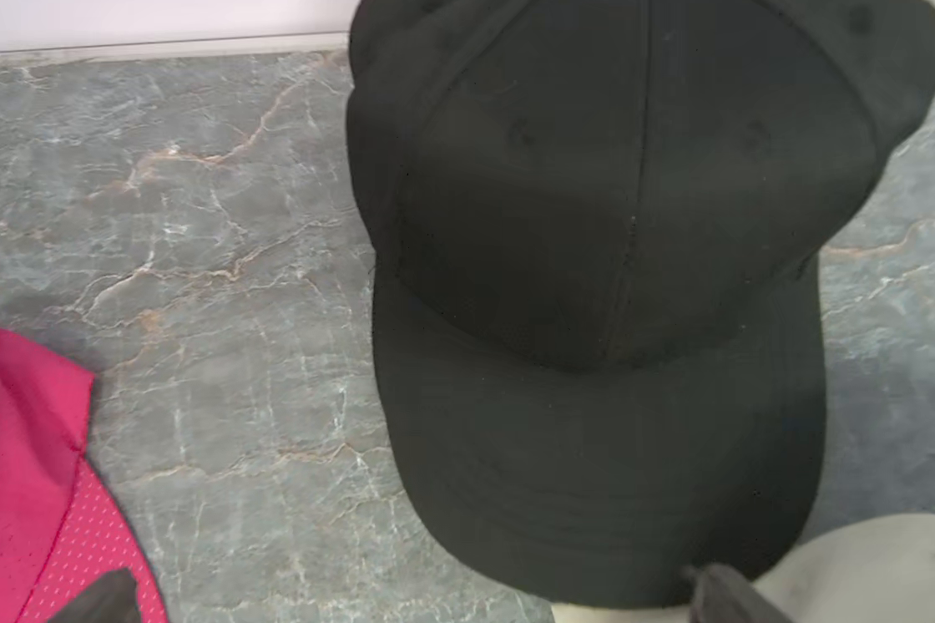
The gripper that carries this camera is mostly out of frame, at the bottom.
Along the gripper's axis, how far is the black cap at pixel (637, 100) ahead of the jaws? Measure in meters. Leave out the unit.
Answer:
0.108
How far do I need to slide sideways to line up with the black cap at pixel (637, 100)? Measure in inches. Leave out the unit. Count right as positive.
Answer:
+2.7
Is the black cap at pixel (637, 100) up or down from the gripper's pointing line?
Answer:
up
